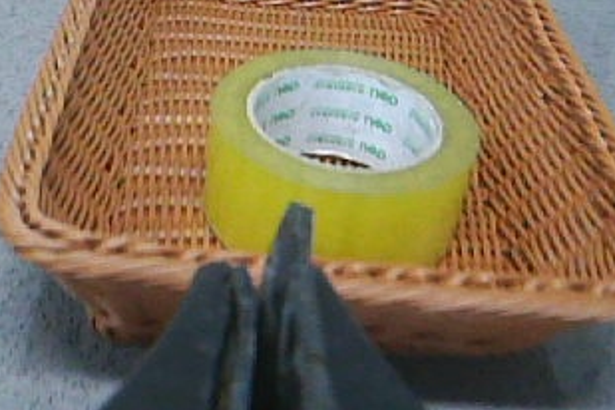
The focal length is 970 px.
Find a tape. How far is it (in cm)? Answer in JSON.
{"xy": [355, 136], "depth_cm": 44.2}
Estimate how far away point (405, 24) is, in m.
0.592
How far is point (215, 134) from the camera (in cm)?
38.3
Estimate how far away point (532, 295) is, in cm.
31.6
